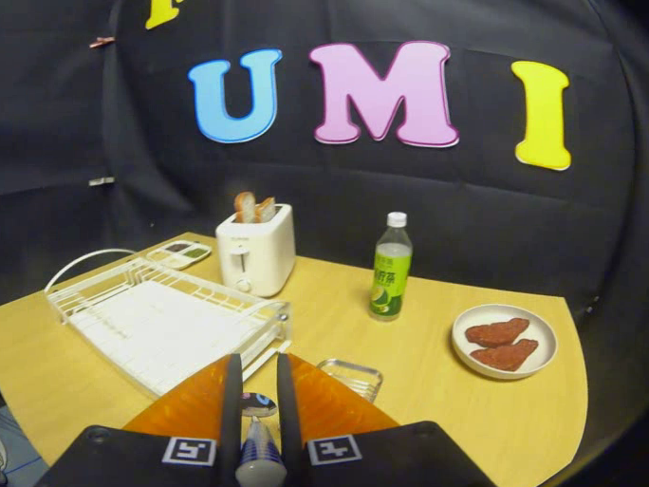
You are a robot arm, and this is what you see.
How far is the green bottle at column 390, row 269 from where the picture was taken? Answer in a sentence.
The depth of the green bottle at column 390, row 269 is 49.0 cm.

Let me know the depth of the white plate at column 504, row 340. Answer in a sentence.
In camera coordinates, the white plate at column 504, row 340 has a depth of 43.3 cm.

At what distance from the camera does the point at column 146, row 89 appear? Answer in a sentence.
The distance between the lens and the point at column 146, row 89 is 81.7 cm.

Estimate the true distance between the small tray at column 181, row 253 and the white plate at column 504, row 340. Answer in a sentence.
The distance separating the small tray at column 181, row 253 and the white plate at column 504, row 340 is roughly 77.2 cm.

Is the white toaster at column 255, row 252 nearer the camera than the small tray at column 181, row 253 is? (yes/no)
yes

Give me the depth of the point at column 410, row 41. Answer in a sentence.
The distance from the camera to the point at column 410, row 41 is 55.2 cm.

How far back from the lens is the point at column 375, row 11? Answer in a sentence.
The range from the camera to the point at column 375, row 11 is 53.7 cm.

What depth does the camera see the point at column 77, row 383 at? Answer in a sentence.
The estimated depth of the point at column 77, row 383 from the camera is 31.1 cm.

